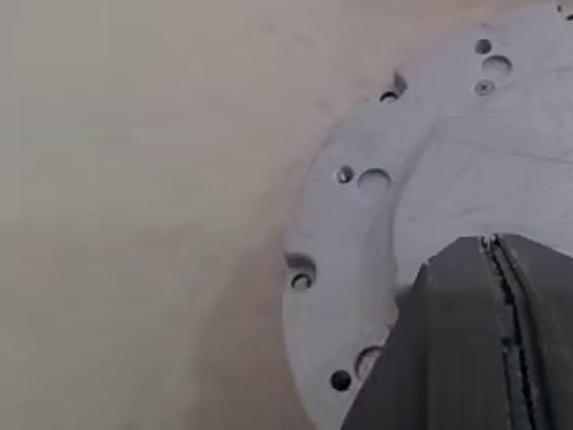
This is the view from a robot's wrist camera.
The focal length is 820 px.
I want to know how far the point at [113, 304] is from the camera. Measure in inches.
around 6.4 in
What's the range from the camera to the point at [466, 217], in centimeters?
around 10.9 cm
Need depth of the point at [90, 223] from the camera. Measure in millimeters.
around 174 mm
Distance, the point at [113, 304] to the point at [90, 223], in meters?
around 0.021 m
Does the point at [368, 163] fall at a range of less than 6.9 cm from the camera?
nope
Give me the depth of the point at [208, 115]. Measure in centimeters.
around 18.8 cm
